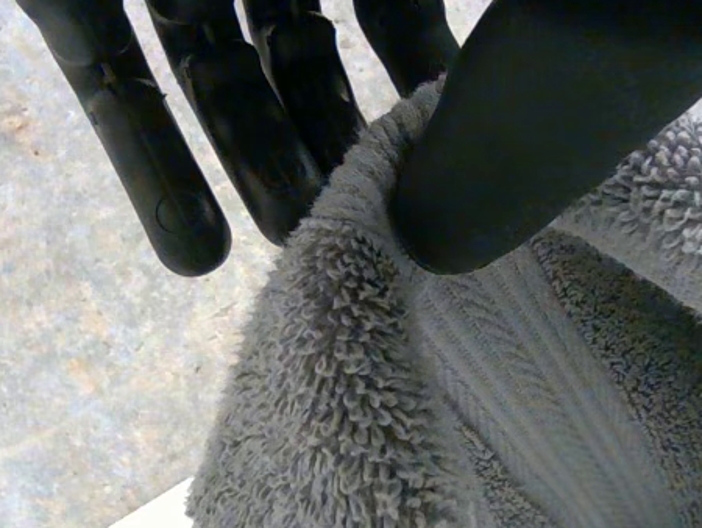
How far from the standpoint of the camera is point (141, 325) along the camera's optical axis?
0.655 m

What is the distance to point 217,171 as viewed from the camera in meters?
0.675

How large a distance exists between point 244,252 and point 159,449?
23.0 centimetres

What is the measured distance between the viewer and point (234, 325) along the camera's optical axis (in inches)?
27.01

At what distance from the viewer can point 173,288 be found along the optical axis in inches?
26.19

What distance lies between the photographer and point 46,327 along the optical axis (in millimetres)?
627

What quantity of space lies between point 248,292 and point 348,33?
1.071 feet

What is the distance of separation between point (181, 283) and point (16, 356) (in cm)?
17.5

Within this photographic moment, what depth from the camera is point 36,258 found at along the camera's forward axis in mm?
623

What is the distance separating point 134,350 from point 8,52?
1.069 feet

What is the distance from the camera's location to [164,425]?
0.665 meters

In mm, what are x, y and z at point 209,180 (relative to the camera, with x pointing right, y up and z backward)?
(-155, 92, -675)

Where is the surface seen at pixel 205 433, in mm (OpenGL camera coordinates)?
(-160, -186, -678)

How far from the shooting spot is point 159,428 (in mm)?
663

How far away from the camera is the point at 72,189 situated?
0.632 meters

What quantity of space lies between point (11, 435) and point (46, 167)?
10.65 inches

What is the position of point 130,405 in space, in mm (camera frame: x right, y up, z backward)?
(-233, -149, -654)
